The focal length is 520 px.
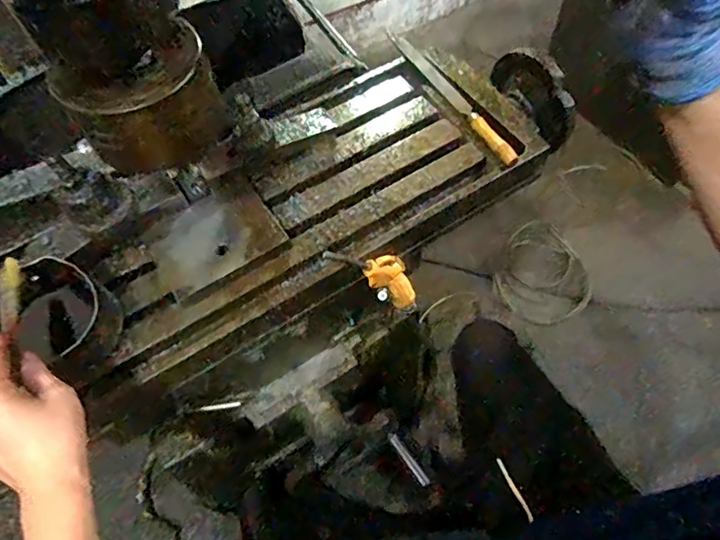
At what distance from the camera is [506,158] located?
0.607 m

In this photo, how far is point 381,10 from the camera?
1.988 metres

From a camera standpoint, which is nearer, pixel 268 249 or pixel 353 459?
pixel 268 249

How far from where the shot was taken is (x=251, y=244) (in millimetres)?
554

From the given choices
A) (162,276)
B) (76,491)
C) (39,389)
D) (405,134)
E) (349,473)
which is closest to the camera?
(76,491)

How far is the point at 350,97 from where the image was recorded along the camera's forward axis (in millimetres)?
683

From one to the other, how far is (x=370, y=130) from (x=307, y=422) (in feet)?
1.237

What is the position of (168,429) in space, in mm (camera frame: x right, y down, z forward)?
(-250, 209, 686)

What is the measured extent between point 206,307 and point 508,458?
43.9cm

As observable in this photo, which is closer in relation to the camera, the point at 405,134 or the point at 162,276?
the point at 162,276

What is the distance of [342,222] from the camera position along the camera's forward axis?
580mm

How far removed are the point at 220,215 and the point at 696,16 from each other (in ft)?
1.485

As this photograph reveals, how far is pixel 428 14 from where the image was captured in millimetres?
2124

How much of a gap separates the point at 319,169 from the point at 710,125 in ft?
1.329

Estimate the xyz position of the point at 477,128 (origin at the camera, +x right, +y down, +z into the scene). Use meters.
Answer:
(0.142, -0.171, 0.627)

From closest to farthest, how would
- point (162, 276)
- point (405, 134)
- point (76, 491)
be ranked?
point (76, 491), point (162, 276), point (405, 134)

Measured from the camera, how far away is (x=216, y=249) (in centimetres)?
54.9

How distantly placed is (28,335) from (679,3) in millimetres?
588

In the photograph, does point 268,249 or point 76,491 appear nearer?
point 76,491

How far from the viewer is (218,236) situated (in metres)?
0.558

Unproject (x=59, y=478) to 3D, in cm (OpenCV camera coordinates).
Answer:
(-20.8, 14.5, 36.6)

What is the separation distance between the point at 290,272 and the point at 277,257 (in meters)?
0.021

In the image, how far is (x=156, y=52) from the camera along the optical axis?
0.439m
